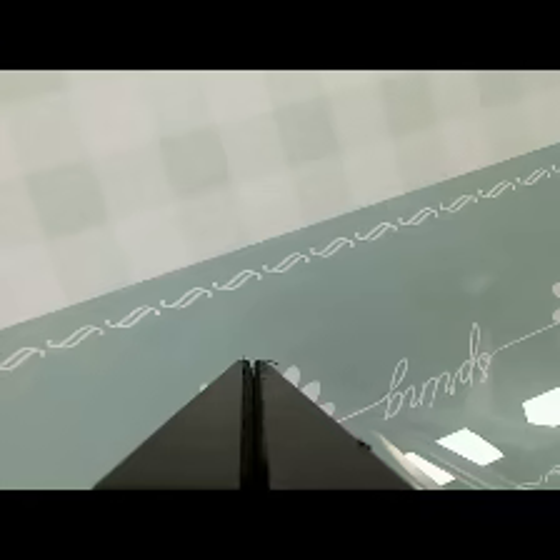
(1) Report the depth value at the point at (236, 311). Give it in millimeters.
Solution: 381 mm
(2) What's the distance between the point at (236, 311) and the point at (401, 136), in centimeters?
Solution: 16.6 cm
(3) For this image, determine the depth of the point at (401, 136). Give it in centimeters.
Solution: 41.1 cm
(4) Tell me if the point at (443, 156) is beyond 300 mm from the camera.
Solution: yes
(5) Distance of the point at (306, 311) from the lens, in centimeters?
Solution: 39.7 cm
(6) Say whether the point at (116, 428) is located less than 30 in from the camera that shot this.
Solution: yes
